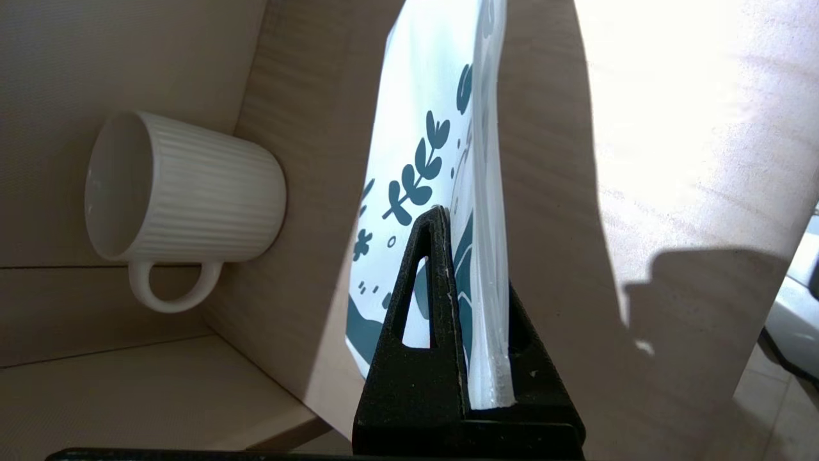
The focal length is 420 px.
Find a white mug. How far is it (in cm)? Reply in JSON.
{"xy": [186, 194], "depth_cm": 24.8}
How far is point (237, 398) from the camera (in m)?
0.276
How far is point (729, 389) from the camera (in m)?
0.165
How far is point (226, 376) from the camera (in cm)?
29.7
